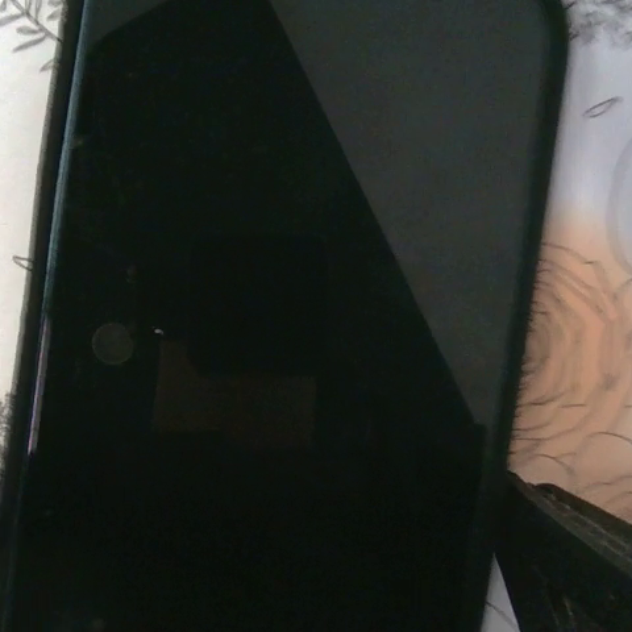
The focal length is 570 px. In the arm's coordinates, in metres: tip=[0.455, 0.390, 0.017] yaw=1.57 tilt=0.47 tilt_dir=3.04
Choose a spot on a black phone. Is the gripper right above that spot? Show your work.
Black phone: at (299, 144)
Spot straight below the gripper: (245, 522)
Offset right in the image: about 0.009 m
Offset up in the image: about 0.061 m
Image right, in the arm's axes = (cos(yaw), sin(yaw)) = (cos(1.57), sin(1.57)) = (0.001, 1.000)
Image up, in the arm's axes = (-sin(yaw), cos(yaw)) = (-1.000, 0.001)
Move = offset right * image right + offset up * image up = 0.009 * (0.001, 1.000) + 0.061 * (-1.000, 0.001) = (-0.061, 0.009) m
Target = tip + move = (0.455, 0.390) + (-0.061, 0.009) = (0.394, 0.399) m
Length of the move = sqrt((-0.061)^2 + 0.009^2) = 0.062 m
Lined up (within 0.02 m)? 0.062 >= 0.02, so no
